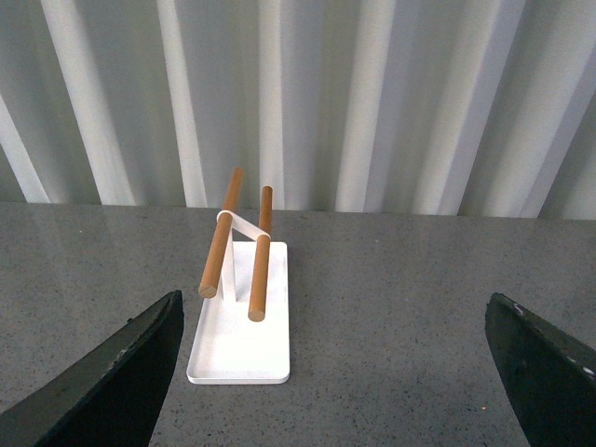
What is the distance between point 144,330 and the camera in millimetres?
80

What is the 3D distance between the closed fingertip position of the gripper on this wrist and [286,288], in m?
0.413

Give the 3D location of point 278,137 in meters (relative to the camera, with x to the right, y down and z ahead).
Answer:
(-0.031, -0.151, 0.614)

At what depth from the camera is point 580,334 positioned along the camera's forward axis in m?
0.465

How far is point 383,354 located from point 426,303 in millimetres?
115

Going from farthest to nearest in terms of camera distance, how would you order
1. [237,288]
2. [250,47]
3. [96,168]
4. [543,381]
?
[96,168] → [250,47] → [237,288] → [543,381]

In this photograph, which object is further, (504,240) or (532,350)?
(504,240)

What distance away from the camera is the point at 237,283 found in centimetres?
51.2

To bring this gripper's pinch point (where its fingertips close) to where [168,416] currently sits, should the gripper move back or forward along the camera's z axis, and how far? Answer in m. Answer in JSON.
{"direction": "forward", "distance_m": 0.252}

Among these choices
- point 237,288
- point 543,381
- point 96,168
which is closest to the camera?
point 543,381

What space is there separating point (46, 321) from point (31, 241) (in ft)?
0.691

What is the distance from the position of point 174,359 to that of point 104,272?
499 millimetres

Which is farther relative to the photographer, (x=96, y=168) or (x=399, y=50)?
(x=96, y=168)

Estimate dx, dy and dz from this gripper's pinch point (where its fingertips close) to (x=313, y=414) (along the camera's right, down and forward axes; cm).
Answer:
(0.6, 16.0, 25.9)

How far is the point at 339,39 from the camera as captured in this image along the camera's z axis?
0.556m

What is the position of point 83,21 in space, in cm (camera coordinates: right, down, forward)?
(-29.9, -28.9, 51.4)

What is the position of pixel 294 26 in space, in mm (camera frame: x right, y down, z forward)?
(-5, -288, 525)

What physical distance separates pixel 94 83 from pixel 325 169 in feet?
1.300

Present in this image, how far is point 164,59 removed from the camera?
57.1 centimetres

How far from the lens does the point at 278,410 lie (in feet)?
1.193

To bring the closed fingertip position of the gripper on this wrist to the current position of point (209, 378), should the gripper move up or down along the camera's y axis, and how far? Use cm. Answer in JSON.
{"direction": "down", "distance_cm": 13.1}

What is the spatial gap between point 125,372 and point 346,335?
1.310 ft

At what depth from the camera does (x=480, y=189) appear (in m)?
0.725

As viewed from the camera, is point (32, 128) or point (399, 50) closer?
point (399, 50)

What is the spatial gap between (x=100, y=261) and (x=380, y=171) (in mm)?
479

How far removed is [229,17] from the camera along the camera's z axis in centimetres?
53.9

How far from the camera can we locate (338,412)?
1.194 ft
